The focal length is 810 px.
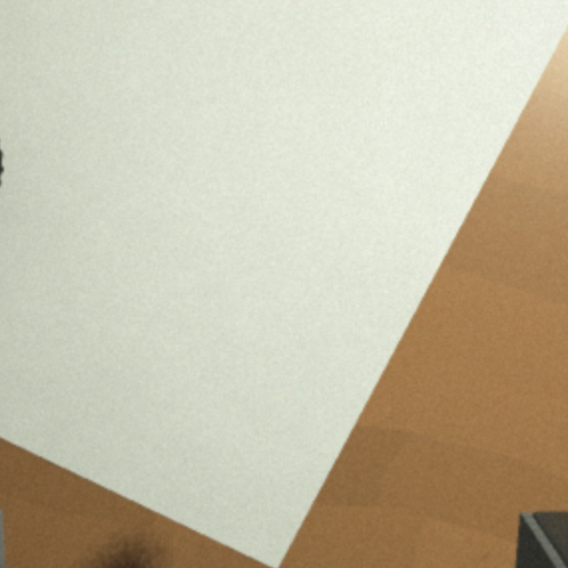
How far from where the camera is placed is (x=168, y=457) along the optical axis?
32.7cm

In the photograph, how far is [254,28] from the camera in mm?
297

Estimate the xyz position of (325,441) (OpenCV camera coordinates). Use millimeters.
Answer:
(17, 63, 322)

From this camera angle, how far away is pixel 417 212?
304 mm

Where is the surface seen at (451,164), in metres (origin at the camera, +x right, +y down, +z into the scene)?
(0.062, -0.044, 0.300)

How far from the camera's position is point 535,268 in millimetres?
306

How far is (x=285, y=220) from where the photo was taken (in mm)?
308

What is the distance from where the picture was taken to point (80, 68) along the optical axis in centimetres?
30.3

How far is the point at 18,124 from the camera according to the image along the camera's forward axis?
0.31 m

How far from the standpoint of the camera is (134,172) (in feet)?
1.01

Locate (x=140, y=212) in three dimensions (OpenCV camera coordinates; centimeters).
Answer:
(-5.5, -2.7, 31.1)

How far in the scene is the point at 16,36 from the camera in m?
0.30
